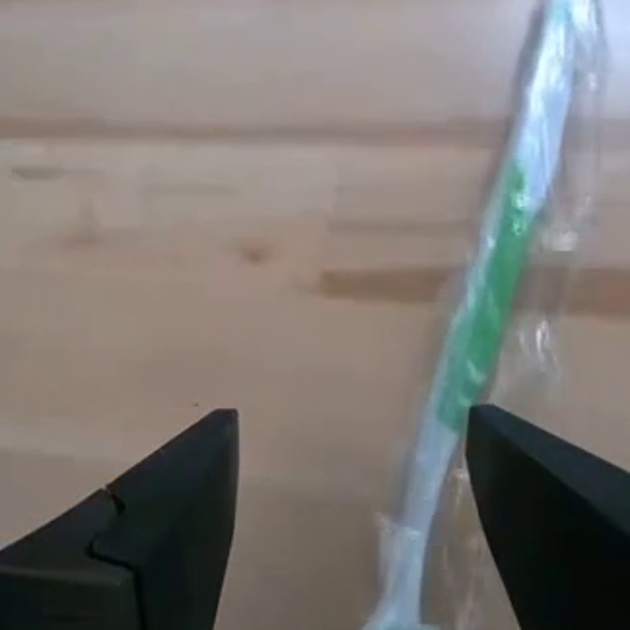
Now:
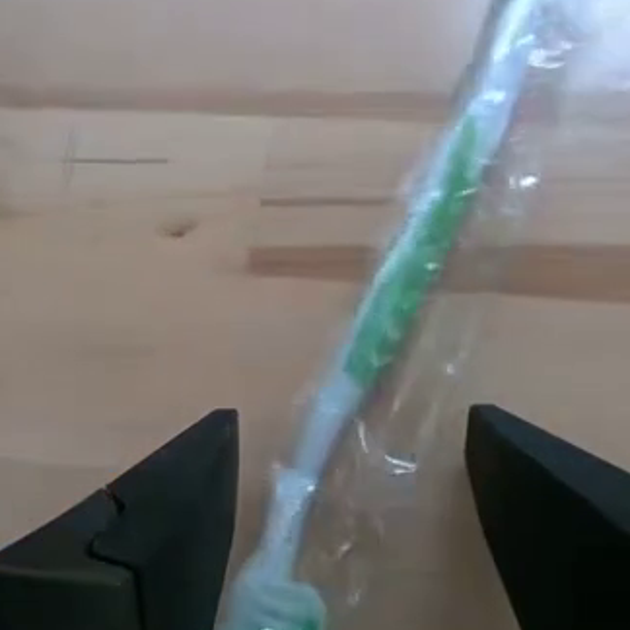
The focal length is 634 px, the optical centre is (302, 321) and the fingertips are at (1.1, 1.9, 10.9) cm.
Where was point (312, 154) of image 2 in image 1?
[377, 181]
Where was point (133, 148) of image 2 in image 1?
[210, 178]
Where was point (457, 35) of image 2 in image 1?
[499, 68]
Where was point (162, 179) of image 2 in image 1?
[239, 207]
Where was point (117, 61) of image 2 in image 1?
[193, 95]
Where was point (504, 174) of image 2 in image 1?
[561, 199]
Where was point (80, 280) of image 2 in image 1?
[167, 302]
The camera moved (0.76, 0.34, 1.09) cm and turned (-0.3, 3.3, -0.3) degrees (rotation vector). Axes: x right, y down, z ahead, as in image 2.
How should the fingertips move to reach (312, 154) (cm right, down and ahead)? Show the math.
Match in image 1: (377, 181)
Lens distortion: small
With the camera's turn undone = (377, 181) rotated by (0.3, -3.3, 0.3) degrees = (341, 179)
Disparity in x = 341 − 312 = 29 px
Pixels from centre = 341 − 302 = 39 px
Depth = (focal length × move right − pixels from centre × move ahead) ÷ disparity = (634 × 0.76 − 39 × 1.09) ÷ 29 = (481.84 − 42.51) ÷ 29 = 439.33 ÷ 29 = 15.1 cm
Right of the camera = (x − centre x) × depth ÷ focal length = (312 − 302) × 15.1 ÷ 634 = 0.2 cm
Down from the camera = (y − centre y) × depth ÷ focal length = (154 − 321) × 15.1 ÷ 634 = -4.0 cm
From the fingertips = (right, down, depth) − fingertips = (0.2, -4.0, 15.1) − (1.1, 1.9, 10.9) = (-0.9, -5.9, 4.2) cm
Between the fingers? no
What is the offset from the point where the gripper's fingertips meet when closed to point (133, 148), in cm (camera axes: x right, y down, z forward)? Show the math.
Match in image 1: (210, 178)
Lens distortion: small
With the camera's turn undone = (210, 178) rotated by (0.3, -3.3, 0.3) degrees = (173, 172)
Disparity in x = 173 − 133 = 40 px
Pixels from centre = 173 − 302 = -129 px
Depth = (focal length × move right − pixels from centre × move ahead) ÷ disparity = (634 × 0.76 − (-129) × 1.09) ÷ 40 = (481.84 − (-140.61)) ÷ 40 = 622.45 ÷ 40 = 15.6 cm
Right of the camera = (x − centre x) × depth ÷ focal length = (133 − 302) × 15.6 ÷ 634 = -4.2 cm
Down from the camera = (y − centre y) × depth ÷ focal length = (148 − 321) × 15.6 ÷ 634 = -4.3 cm
From the fingertips = (right, down, depth) − fingertips = (-4.2, -4.3, 15.6) − (1.1, 1.9, 10.9) = (-5.3, -6.2, 4.7) cm
Between the fingers? no
